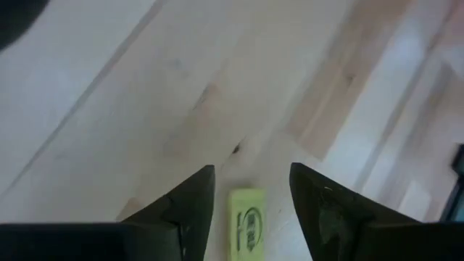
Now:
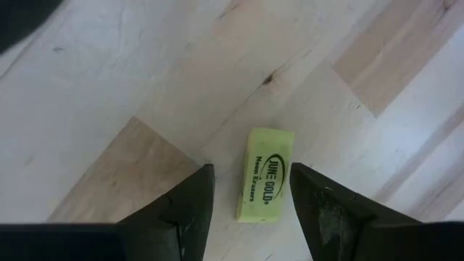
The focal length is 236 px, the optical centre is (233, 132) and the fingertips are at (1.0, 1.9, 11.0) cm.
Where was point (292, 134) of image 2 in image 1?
[262, 189]
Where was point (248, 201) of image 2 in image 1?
[235, 251]
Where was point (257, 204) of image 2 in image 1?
[243, 252]
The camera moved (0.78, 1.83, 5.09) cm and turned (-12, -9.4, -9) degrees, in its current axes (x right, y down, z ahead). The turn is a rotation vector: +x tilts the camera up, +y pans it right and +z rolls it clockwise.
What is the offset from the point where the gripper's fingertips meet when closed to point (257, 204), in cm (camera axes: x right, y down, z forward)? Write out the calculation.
Same point in image 1: (243, 252)
Lens distortion: small
Without the rotation = (243, 252) rotated by (12, 9.4, 9) degrees = (266, 199)
Shift in x = 266 − 257 = 9 px, too small to triangulate
Depth ≈ 9.8 cm
Right of the camera = (x − centre x) × depth / focal length = (257 − 233) × 9.8 / 236 = 1.0 cm
Down from the camera = (y − centre y) × depth / focal length = (204 − 132) × 9.8 / 236 = 3.0 cm
Offset = (right, down, depth) − fingertips = (1.0, 3.0, 9.8) − (1.0, 1.9, 11.0) = (0.0, 1.1, -1.2) cm
Between the fingers? yes
